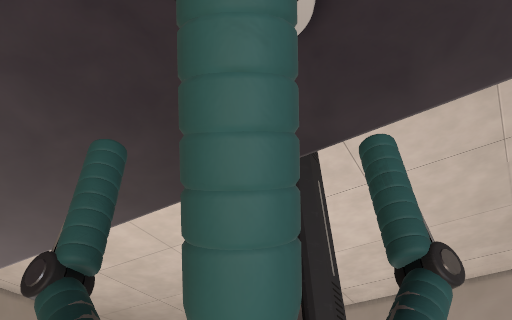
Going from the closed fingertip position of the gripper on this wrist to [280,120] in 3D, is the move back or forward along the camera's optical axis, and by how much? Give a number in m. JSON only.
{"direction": "back", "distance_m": 0.088}

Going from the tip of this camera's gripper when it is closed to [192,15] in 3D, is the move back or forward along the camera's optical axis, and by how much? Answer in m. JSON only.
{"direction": "back", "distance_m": 0.088}

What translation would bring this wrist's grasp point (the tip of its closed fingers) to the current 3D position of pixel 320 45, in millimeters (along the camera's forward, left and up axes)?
(111, -43, 44)

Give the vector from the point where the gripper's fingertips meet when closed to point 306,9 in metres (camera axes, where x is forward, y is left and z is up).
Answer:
(0.077, -0.030, 0.053)

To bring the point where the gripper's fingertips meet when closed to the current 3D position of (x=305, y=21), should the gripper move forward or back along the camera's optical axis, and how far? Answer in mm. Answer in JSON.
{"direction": "forward", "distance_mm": 82}

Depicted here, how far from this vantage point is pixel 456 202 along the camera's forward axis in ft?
5.797

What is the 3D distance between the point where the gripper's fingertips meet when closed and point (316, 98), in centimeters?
15.1

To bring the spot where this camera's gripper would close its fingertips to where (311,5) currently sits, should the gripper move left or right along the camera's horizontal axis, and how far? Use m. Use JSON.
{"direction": "right", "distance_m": 0.033}

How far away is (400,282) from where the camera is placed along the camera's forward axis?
125mm

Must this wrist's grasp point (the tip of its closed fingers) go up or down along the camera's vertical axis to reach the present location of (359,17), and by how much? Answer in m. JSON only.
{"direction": "up", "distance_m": 0.056}

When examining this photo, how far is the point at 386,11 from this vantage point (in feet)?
0.740

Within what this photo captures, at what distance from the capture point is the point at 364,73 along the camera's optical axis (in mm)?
259

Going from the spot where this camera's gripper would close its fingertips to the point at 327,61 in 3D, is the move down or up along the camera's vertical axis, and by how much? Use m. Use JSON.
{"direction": "up", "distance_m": 0.037}

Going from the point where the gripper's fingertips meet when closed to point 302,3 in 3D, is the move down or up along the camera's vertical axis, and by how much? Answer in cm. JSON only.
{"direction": "up", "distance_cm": 5.5}

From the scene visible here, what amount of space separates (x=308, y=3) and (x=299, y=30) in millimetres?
16

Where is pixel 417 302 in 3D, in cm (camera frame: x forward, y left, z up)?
(10.7, -4.2, -3.7)

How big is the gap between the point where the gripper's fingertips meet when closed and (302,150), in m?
0.190

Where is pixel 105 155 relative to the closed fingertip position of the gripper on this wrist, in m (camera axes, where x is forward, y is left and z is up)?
(0.010, 0.048, -0.022)
